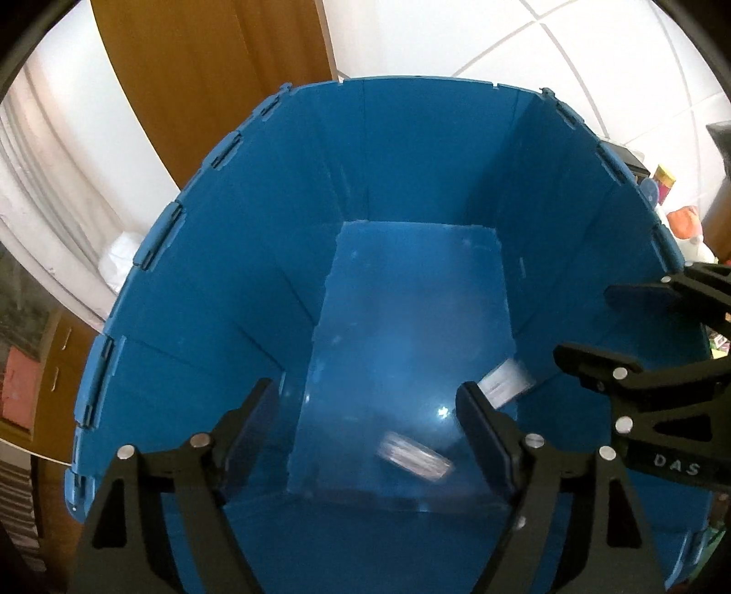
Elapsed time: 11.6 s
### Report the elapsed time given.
The elapsed time is 11.6 s.

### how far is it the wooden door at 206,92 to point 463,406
about 59.9 cm

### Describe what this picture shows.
A wrist or gripper camera looks down into a large blue bin holding two small pale items, with black gripper parts in the foreground and a room with white walls and brown wooden surfaces around it.

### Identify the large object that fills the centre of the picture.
It is a blue plastic bin.

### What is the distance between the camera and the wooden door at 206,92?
about 33.7 cm

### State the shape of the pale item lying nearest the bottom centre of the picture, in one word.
Rectangular

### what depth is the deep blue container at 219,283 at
about 23.3 cm

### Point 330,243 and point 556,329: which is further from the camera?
point 330,243

